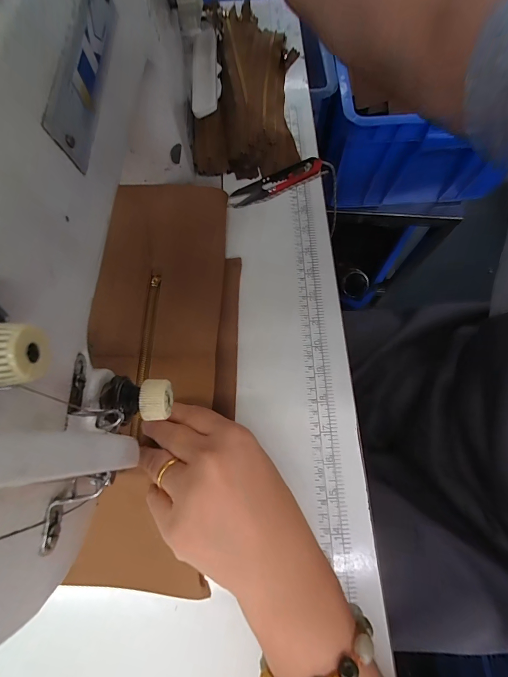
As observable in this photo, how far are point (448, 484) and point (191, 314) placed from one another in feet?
1.099

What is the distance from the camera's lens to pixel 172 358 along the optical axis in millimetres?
284

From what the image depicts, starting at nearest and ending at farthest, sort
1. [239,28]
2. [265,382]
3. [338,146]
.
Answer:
[265,382] < [239,28] < [338,146]

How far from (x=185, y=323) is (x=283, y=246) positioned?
0.130m

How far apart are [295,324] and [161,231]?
6.42 inches

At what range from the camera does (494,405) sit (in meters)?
0.256

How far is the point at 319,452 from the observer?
0.265m

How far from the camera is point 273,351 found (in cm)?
29.5

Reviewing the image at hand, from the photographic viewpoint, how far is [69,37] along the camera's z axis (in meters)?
0.130

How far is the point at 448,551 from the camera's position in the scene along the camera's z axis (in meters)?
0.300

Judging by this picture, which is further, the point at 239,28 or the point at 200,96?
the point at 239,28

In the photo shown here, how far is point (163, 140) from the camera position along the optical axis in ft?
0.923

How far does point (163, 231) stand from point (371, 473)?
35.4 centimetres

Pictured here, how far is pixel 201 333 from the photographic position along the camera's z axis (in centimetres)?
29.3

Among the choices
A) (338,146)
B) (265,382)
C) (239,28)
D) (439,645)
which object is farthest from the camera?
(338,146)

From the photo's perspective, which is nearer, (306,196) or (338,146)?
(306,196)

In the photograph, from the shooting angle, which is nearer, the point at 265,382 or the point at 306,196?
the point at 265,382

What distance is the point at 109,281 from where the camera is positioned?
315 millimetres

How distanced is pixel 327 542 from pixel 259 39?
0.552m

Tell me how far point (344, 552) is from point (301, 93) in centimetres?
48.7

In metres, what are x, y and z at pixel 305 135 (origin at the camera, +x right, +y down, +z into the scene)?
(0.061, -0.241, 0.372)

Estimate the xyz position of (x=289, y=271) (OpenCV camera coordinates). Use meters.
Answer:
(0.036, -0.068, 0.317)

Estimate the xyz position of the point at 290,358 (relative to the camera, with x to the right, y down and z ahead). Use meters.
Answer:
(0.034, 0.019, 0.292)
